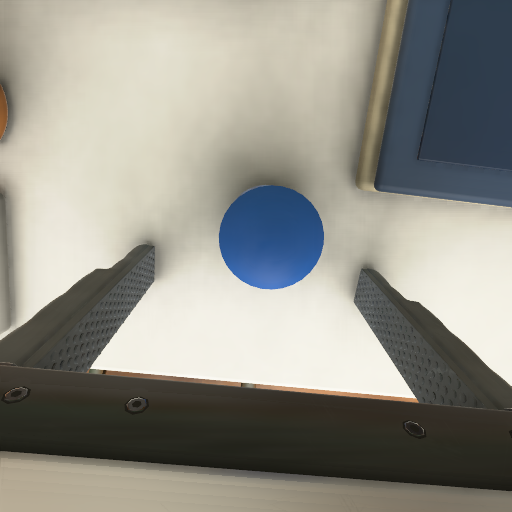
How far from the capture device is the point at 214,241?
20.4cm

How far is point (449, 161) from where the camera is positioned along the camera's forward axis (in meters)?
0.169

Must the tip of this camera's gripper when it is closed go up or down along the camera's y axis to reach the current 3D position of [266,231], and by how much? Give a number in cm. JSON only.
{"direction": "up", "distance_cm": 2.2}

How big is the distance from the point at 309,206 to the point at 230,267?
4.5 centimetres

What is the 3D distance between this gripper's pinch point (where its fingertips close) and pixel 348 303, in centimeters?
6.3

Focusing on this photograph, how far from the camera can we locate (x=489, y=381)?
107mm

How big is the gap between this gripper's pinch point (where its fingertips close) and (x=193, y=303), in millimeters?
46

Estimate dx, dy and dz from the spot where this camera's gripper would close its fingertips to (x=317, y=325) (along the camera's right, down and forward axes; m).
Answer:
(0.040, 0.034, 0.010)

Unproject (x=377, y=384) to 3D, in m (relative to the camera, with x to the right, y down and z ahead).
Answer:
(0.085, 0.090, 0.228)

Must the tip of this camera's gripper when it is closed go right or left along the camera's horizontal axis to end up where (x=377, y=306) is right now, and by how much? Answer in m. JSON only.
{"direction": "right", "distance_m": 0.065}

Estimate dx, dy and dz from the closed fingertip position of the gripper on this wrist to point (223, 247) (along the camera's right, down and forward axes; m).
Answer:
(-0.015, -0.016, -0.060)

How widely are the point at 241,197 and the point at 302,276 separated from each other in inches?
1.80

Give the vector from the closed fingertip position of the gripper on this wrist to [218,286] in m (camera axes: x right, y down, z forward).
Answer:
(-0.025, 0.008, 0.002)

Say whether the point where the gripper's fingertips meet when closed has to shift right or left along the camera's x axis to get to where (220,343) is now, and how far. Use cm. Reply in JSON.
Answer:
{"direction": "left", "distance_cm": 2.5}

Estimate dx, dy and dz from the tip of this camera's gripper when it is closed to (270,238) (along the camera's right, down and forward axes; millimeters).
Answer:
(5, -19, -66)

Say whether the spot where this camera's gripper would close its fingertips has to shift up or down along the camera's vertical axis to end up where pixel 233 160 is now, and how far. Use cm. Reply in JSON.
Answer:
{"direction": "up", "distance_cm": 6.8}

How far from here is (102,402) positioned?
67mm

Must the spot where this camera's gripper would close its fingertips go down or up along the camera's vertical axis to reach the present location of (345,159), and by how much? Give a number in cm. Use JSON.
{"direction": "up", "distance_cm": 6.9}

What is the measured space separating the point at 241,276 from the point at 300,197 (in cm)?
4.4

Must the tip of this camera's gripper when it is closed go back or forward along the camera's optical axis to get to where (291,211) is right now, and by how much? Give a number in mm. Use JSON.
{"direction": "back", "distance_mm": 68}
